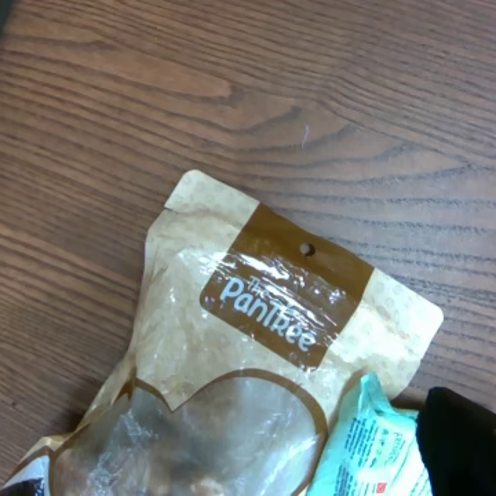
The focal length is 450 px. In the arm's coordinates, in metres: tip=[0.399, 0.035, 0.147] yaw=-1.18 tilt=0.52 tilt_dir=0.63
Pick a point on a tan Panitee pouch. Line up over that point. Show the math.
Tan Panitee pouch: pixel (273, 317)
Spot straight below the gripper: (234, 328)
Error right in the image ≈ 0.019 m
Error up in the image ≈ 0.005 m
Image right, in the arm's axes = (cos(yaw), sin(yaw)) = (cos(-1.18), sin(-1.18)) = (0.381, -0.925)
Image up, in the arm's axes = (-sin(yaw), cos(yaw)) = (0.925, 0.381)
Move = error right × image right + error up × image up = 0.019 × (0.381, -0.925) + 0.005 × (0.925, 0.381) = (0.012, -0.016) m
New position = tip + move = (0.399, 0.035) + (0.012, -0.016) = (0.411, 0.019) m
Length of the move = √(0.012² + (-0.016)²) = 0.02000 m
Lined up before the move (within 0.02 m)? 0.02000 ≥ 0.02, so no
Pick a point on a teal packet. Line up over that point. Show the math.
Teal packet: pixel (371, 463)
Spot straight below the gripper: (234, 328)
Error right in the image ≈ 0.064 m
Error up in the image ≈ -0.060 m
Image right, in the arm's axes = (cos(yaw), sin(yaw)) = (cos(-1.18), sin(-1.18)) = (0.381, -0.925)
Image up, in the arm's axes = (-sin(yaw), cos(yaw)) = (0.925, 0.381)
Move = error right × image right + error up × image up = 0.064 × (0.381, -0.925) + (-0.060) × (0.925, 0.381) = (-0.031, -0.082) m
New position = tip + move = (0.399, 0.035) + (-0.031, -0.082) = (0.368, -0.047) m
Length of the move = √((-0.031)² + (-0.082)²) = 0.088 m
Lined up before the move (within 0.02 m)? 0.088 ≥ 0.02, so no
